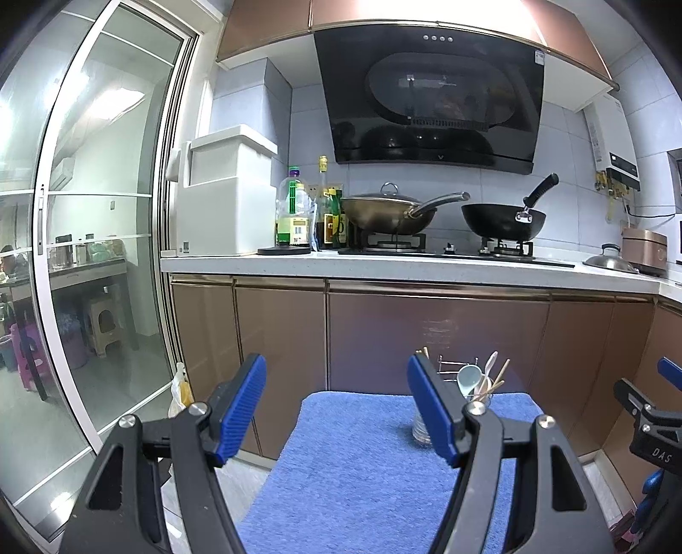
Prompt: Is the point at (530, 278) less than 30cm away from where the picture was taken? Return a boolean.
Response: false

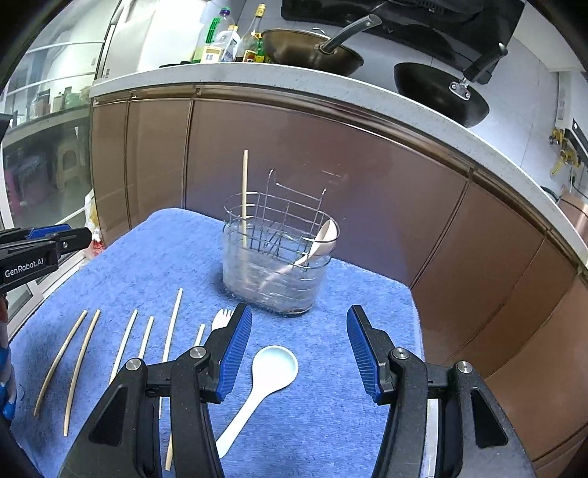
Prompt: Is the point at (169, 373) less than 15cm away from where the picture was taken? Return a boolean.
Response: true

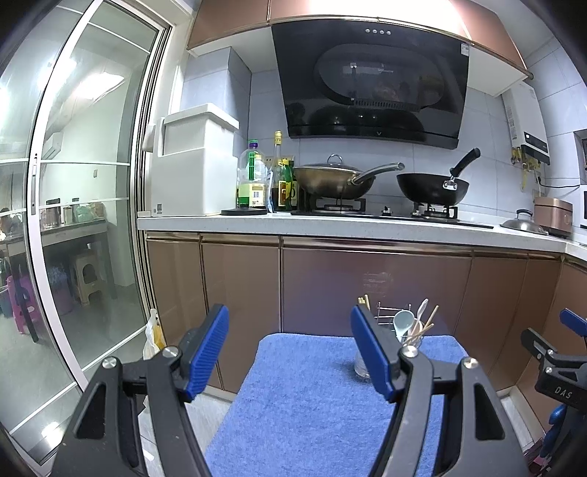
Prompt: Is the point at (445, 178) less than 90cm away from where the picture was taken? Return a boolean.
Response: true

